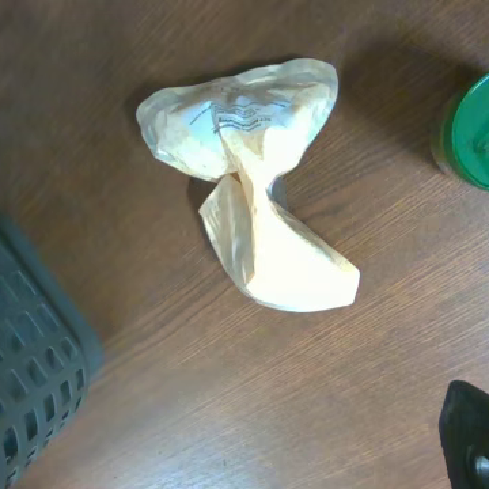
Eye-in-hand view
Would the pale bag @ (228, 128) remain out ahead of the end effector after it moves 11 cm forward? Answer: yes
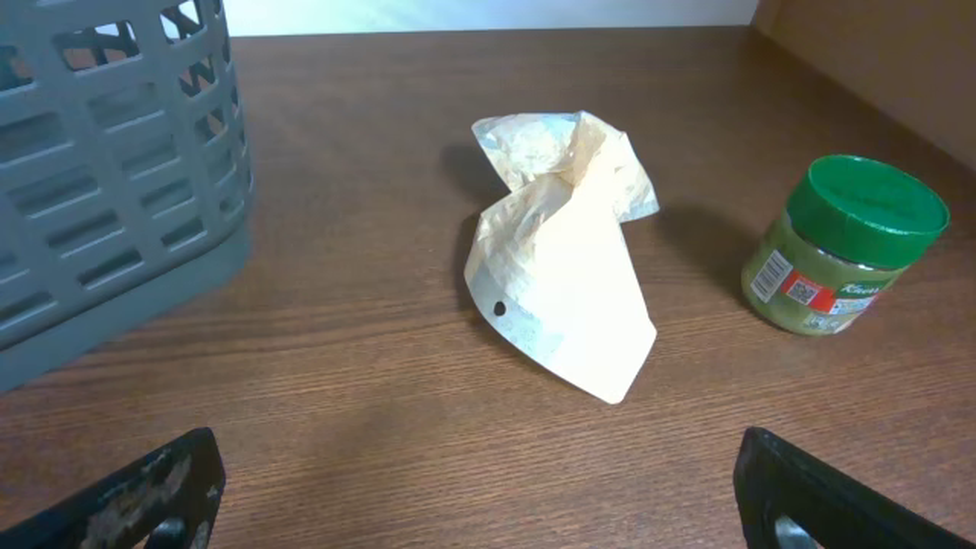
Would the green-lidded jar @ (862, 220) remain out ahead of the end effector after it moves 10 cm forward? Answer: yes
